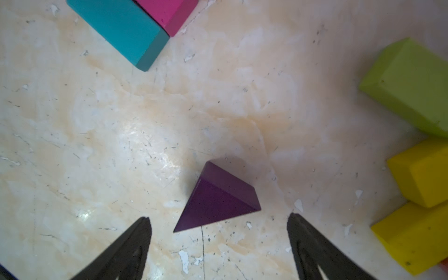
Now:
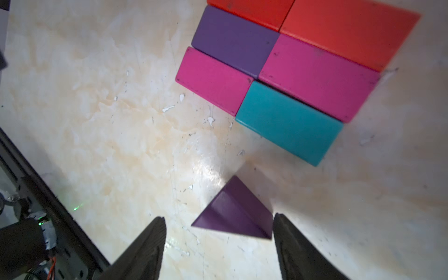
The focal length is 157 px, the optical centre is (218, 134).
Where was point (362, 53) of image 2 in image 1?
out of view
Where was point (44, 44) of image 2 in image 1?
out of view
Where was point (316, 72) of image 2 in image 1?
out of view
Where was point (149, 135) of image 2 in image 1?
out of view
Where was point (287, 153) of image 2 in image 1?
[127, 60]
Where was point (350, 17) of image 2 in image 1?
out of view
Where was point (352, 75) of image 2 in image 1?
out of view
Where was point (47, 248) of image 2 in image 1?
out of view
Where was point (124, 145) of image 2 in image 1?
out of view
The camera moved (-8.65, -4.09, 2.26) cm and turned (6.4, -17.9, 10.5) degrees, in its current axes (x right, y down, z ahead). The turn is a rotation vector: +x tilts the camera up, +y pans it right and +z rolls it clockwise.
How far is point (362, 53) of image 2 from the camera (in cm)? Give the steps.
Same point in image 1: out of view, so can't triangulate
Estimated depth ≈ 8.7 cm
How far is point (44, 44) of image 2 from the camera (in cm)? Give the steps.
Same point in image 1: out of view, so can't triangulate
Estimated depth ≈ 22.7 cm
